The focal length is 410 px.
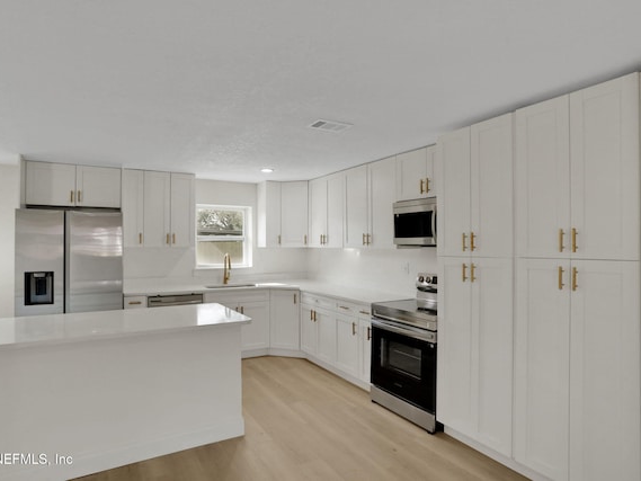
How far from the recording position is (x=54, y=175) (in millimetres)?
4215

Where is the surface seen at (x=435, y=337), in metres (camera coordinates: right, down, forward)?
(0.87, 0.73, 3.11)

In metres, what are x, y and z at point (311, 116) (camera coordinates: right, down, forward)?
(-0.06, -0.86, 2.81)

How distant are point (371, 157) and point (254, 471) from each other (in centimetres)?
289

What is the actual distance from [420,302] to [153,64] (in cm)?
284

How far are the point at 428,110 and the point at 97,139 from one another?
8.71 feet

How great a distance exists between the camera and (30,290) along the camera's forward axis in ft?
12.8

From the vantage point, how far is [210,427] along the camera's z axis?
9.59ft

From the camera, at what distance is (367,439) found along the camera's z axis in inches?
118

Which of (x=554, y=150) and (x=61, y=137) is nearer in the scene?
(x=554, y=150)

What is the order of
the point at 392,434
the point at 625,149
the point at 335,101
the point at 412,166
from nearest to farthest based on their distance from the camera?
the point at 625,149
the point at 335,101
the point at 392,434
the point at 412,166

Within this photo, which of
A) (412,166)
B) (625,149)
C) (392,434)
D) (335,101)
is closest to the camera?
(625,149)

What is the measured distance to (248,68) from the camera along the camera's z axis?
2060 millimetres

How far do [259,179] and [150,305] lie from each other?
82.2 inches

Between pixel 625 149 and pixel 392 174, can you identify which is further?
pixel 392 174

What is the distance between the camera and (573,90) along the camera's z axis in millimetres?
2354

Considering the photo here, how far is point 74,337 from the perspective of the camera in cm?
239

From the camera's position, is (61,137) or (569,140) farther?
(61,137)

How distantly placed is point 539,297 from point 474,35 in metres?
1.55

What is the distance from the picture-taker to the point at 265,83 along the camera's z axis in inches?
88.6

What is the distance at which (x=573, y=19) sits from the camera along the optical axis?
166 centimetres

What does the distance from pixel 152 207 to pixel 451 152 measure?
11.2 ft

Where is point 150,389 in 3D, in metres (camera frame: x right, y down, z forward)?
(-1.16, 1.01, 2.72)
